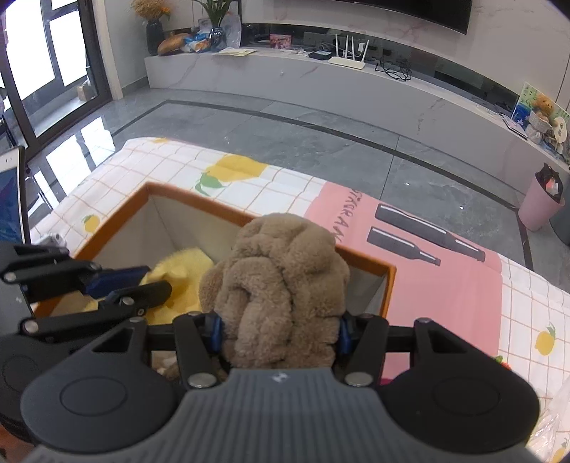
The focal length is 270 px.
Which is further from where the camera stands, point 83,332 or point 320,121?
point 320,121

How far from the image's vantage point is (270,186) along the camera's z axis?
14.58 inches

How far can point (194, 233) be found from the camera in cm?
22.5

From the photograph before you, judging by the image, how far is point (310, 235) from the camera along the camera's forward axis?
4.23 inches

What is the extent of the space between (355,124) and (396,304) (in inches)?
50.92

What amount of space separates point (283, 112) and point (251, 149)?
16.45 inches

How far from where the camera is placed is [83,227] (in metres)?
0.33

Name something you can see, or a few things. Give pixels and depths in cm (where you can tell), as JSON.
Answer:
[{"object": "orange-rimmed fabric storage box", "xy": [390, 281]}, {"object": "pink mat", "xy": [427, 285], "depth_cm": 27.8}]

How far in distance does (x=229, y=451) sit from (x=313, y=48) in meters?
1.76

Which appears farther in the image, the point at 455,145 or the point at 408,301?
the point at 455,145

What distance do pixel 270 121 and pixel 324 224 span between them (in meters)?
1.17

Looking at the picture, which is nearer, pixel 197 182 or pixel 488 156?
pixel 197 182

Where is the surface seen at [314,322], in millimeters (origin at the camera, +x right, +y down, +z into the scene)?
(12, 32, 98)

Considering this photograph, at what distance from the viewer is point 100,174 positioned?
0.41 m

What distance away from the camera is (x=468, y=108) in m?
0.97

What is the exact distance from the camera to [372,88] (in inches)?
45.82

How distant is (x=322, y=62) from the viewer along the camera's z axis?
1.19 metres

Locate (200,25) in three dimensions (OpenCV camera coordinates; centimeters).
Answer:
(-60.1, -158.3, 142.7)
